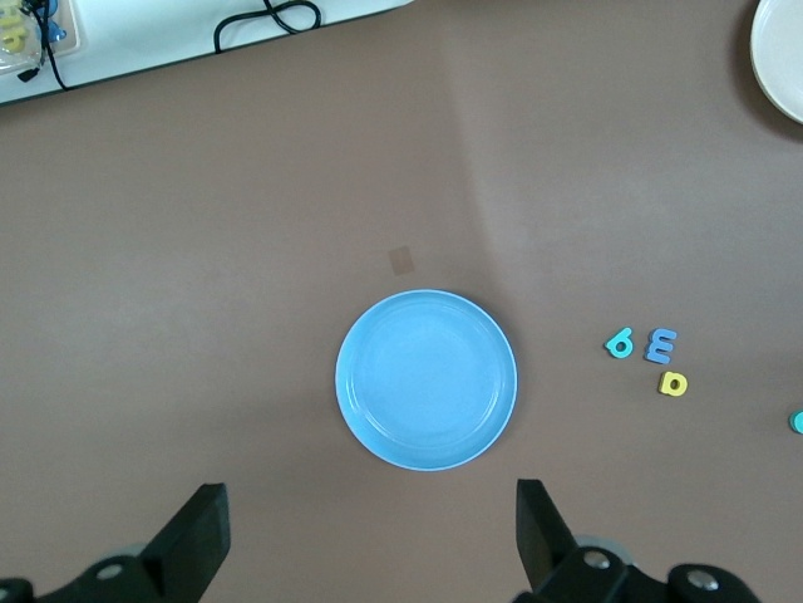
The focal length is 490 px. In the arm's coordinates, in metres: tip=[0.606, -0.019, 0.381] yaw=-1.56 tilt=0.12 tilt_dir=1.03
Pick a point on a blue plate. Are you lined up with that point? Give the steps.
Blue plate: pixel (424, 376)
Going straight down, the gripper lands at: (433, 354)
Offset right in the picture ≈ -0.010 m
Offset up in the picture ≈ -0.024 m
Picture right, in the arm's axes = (cos(yaw), sin(yaw)) = (cos(-1.56), sin(-1.56)) = (0.011, -1.000)
Picture up, in the arm's axes = (-sin(yaw), cos(yaw)) = (1.000, 0.011)
Move = offset right × picture right + offset up × picture up = -0.010 × (0.011, -1.000) + (-0.024) × (1.000, 0.011) = (-0.024, 0.010) m
Target = tip + move = (0.606, -0.019) + (-0.024, 0.010) = (0.582, -0.009) m
Distance to move = √((-0.024)² + 0.010²) = 0.026 m
Lined up (within 0.02 m)? 0.026 ≥ 0.02, so no
